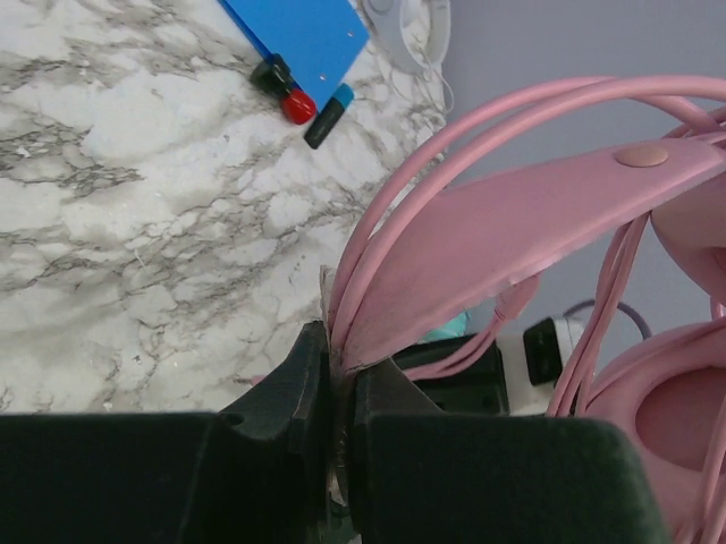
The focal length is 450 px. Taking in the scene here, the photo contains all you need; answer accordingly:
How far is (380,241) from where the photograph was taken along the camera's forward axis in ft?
0.374

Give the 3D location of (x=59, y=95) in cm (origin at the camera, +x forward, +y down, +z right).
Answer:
(36.4, -15.1, -25.5)

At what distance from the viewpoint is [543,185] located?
0.113 meters

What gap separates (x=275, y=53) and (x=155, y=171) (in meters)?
0.189

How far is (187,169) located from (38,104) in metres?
0.129

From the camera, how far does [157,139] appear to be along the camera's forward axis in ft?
1.392

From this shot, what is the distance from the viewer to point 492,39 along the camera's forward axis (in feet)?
2.502

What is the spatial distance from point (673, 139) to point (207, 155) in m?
0.436

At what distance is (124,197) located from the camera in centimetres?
40.3

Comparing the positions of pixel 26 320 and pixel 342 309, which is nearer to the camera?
pixel 342 309

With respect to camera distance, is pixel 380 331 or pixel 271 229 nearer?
pixel 380 331

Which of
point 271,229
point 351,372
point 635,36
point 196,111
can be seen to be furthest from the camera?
point 635,36

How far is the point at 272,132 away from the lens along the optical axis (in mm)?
524

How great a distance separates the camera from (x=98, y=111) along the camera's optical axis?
385 mm

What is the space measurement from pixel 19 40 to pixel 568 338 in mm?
463

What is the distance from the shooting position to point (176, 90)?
43.7 centimetres

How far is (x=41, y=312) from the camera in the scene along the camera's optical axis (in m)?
0.358

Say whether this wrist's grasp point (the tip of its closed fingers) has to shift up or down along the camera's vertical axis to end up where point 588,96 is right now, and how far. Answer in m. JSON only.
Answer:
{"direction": "up", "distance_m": 0.069}

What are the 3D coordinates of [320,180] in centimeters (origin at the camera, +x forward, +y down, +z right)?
(58.2, -12.7, -6.1)

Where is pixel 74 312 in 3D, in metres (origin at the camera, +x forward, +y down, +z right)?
(0.375, 0.030, -0.249)

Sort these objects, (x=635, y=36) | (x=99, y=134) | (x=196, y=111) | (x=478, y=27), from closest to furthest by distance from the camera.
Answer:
(x=99, y=134), (x=196, y=111), (x=635, y=36), (x=478, y=27)

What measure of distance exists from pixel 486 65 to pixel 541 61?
10.0 centimetres

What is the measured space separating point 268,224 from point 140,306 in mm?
170

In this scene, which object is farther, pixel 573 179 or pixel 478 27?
pixel 478 27

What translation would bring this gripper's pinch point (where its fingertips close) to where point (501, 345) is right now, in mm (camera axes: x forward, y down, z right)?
(168, 30, 103)

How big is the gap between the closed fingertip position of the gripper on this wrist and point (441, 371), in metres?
0.167

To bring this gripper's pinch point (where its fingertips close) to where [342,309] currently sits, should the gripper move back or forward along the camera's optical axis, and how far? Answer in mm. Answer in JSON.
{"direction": "back", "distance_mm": 35}
